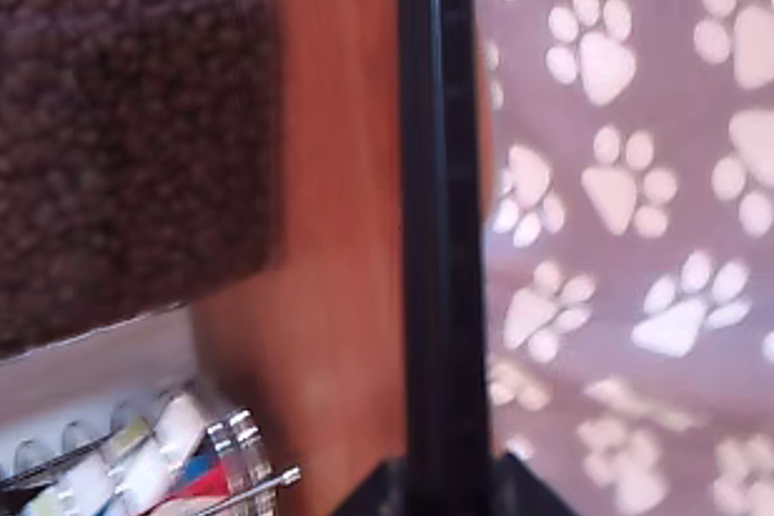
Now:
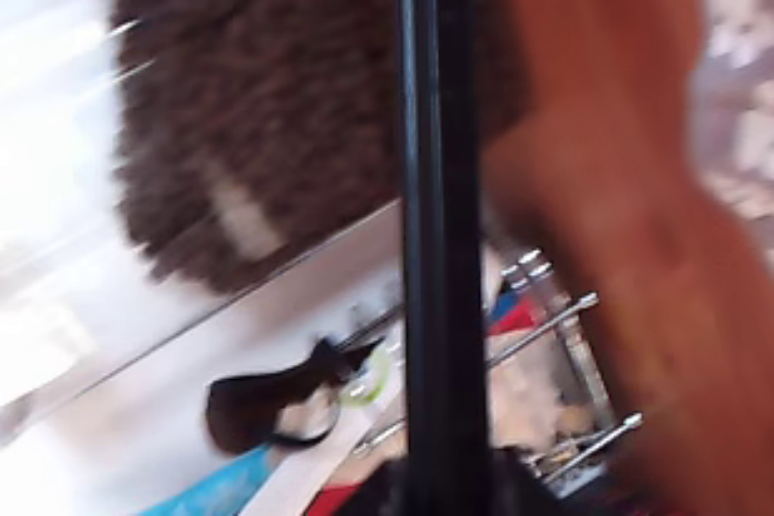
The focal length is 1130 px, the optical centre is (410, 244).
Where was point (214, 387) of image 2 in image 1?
out of view
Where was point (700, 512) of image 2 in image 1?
out of view
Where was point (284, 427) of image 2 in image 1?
out of view
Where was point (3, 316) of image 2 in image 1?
out of view
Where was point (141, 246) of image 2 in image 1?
out of view
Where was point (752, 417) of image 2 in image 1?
out of view
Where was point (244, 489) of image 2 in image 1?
out of view
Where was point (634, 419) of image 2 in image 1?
out of view
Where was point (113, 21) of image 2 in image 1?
out of view
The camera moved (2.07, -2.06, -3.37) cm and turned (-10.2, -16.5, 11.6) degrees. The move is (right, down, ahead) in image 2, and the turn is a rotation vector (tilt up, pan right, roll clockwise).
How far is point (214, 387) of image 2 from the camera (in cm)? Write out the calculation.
Match in image 1: out of view, so can't triangulate
Estimated depth: about 50.8 cm
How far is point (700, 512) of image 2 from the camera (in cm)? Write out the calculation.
Match in image 1: out of view, so can't triangulate
Estimated depth: about 60.4 cm
